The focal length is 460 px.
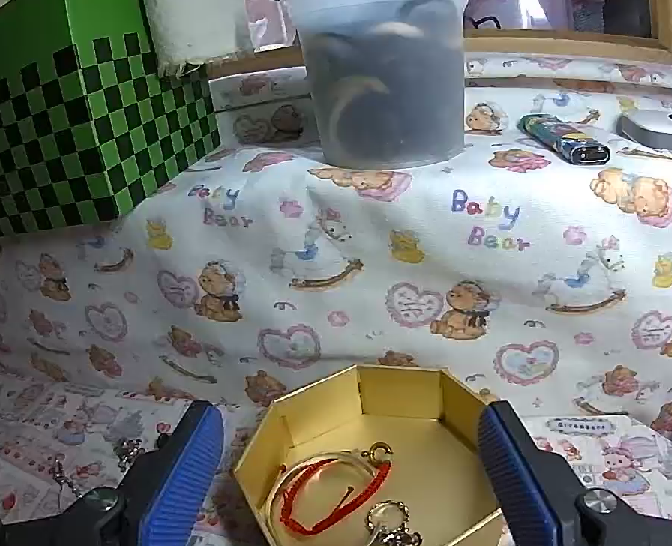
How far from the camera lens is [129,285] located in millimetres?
262

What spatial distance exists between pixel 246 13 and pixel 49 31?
0.126 m

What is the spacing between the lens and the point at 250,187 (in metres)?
0.221

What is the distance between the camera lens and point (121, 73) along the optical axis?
20.6cm

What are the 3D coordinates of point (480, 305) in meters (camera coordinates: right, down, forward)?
(0.072, 0.016, 0.222)

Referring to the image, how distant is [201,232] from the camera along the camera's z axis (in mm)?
233

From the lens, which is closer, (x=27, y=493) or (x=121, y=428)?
(x=27, y=493)

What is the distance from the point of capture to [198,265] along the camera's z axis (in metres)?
0.243

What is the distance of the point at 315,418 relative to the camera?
247mm

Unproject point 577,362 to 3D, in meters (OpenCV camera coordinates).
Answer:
(0.132, 0.049, 0.225)

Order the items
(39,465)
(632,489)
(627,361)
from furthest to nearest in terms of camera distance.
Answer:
(39,465), (627,361), (632,489)

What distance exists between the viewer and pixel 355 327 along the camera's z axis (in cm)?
24.2

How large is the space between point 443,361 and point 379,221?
0.087 m

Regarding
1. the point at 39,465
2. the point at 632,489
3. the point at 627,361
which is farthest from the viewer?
the point at 39,465

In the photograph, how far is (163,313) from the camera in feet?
0.876

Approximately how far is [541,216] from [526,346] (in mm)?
77

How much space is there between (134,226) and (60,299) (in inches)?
4.02

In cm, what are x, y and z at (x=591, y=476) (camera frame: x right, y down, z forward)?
(13.4, 10.7, 19.8)

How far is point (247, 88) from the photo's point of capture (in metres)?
0.307

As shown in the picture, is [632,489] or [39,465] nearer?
[632,489]

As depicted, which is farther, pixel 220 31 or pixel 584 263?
pixel 220 31

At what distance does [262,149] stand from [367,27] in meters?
0.112

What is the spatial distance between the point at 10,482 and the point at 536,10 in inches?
20.90
